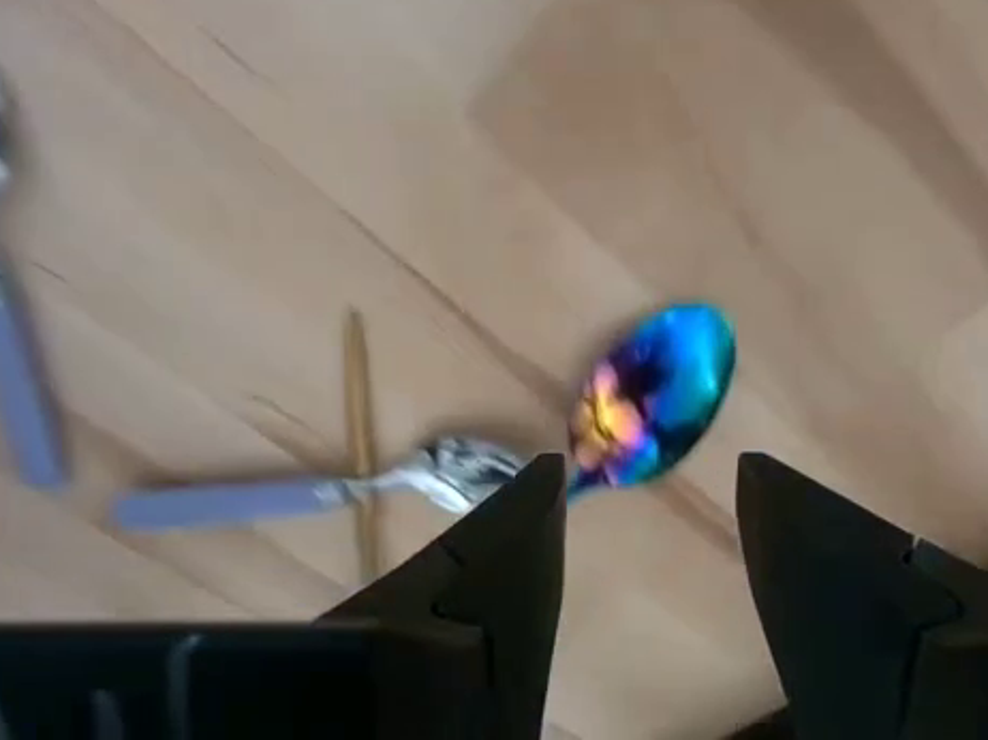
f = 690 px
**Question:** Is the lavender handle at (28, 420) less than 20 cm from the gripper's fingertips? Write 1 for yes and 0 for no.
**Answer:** 0

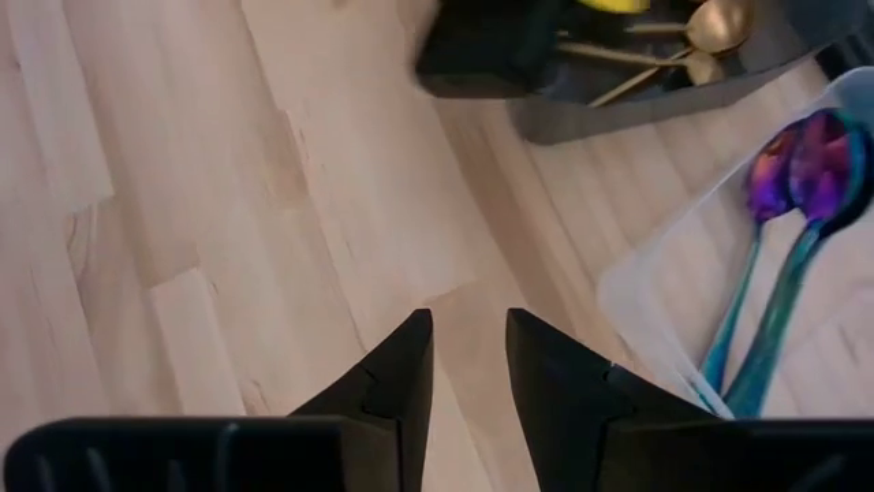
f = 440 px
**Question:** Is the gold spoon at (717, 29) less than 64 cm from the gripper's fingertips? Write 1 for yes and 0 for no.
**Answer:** 1

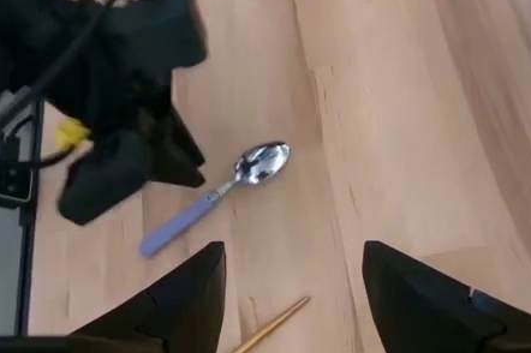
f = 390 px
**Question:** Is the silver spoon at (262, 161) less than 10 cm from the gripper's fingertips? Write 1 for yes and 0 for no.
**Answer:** 0

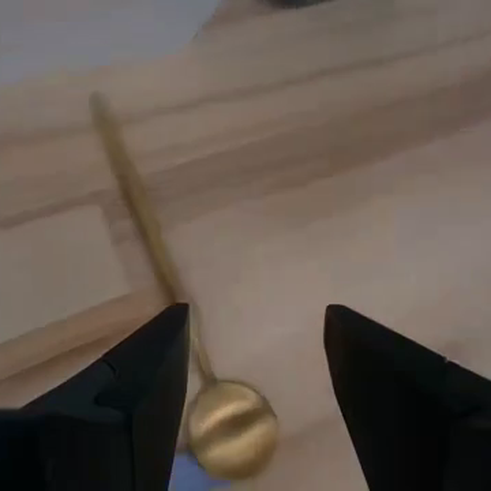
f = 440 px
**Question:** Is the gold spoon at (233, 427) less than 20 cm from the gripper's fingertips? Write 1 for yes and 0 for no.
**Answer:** 1

